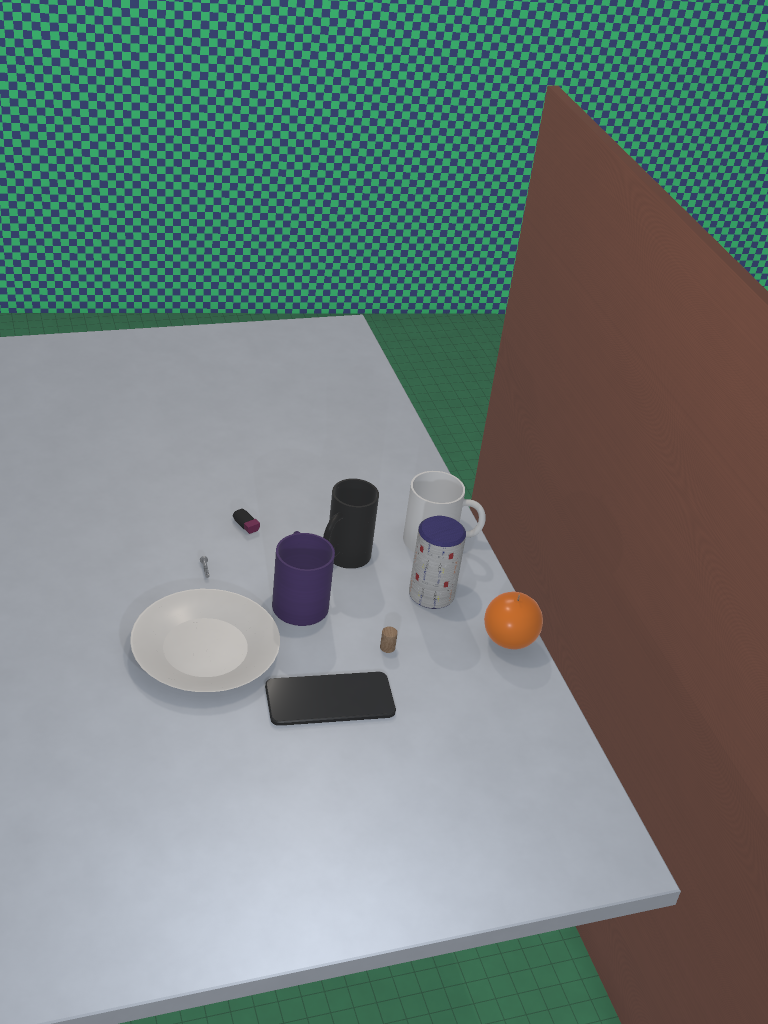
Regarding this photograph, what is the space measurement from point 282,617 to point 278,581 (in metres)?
0.058

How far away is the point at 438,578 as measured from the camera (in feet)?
5.991

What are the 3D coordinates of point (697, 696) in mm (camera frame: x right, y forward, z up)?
(484, 2044, -285)

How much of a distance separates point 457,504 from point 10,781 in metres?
0.727

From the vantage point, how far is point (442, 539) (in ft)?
5.892

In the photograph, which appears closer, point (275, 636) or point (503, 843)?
point (503, 843)

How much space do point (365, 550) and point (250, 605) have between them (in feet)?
0.650

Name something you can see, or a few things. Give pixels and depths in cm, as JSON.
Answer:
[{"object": "cylinder", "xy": [388, 639], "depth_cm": 177.0}]

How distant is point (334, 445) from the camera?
215.1 cm

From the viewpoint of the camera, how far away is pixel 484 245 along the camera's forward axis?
14.073ft

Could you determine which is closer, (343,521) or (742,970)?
(343,521)

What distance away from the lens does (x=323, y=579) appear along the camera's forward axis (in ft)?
5.817

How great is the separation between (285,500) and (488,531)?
0.873m

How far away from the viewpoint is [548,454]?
8.134 ft

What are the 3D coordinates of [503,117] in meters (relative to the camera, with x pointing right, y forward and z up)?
(0.363, 4.024, 1.198)

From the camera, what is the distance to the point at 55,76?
3712 mm

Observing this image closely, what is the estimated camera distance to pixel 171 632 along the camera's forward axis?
5.804 ft

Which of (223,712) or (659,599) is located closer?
(223,712)
